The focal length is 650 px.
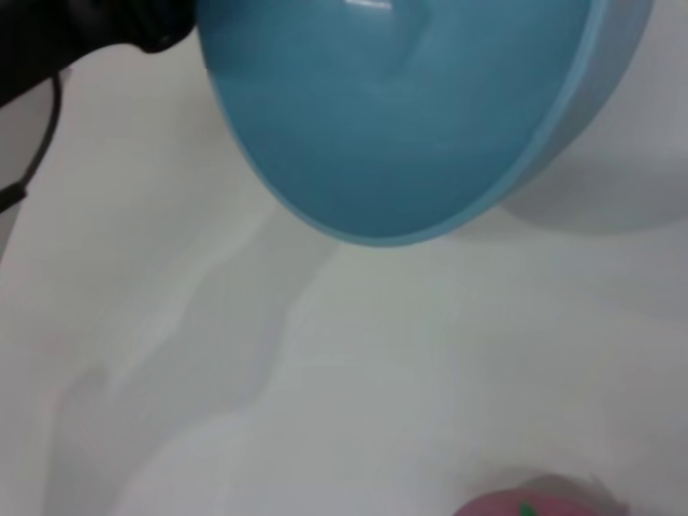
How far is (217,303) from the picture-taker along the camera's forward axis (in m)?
0.461

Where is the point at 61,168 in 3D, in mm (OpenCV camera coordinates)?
(-279, -88, 634)

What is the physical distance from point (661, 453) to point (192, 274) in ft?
1.077

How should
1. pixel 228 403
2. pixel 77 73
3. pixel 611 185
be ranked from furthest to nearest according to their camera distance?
pixel 77 73
pixel 228 403
pixel 611 185

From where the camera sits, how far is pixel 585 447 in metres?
0.301

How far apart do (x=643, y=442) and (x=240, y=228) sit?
11.29 inches

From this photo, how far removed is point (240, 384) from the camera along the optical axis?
1.434ft

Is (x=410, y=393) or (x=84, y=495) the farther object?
(x=84, y=495)

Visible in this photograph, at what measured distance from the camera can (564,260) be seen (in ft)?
1.038

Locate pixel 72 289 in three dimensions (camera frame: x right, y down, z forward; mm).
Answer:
(-246, 27, 580)

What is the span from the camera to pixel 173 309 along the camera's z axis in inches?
19.26

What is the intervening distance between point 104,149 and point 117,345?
0.605ft

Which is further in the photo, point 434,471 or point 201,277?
point 201,277

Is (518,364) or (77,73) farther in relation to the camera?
(77,73)

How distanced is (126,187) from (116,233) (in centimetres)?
4.0

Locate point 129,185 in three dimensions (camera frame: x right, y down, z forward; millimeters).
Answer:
(-188, -63, 556)

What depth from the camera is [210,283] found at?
18.46 inches

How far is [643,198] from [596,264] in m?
0.036

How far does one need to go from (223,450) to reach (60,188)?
0.335 metres

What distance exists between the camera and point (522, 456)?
318 millimetres

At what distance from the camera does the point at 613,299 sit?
0.302 m

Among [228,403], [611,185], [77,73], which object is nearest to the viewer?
[611,185]

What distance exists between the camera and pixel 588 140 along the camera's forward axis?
0.317 m
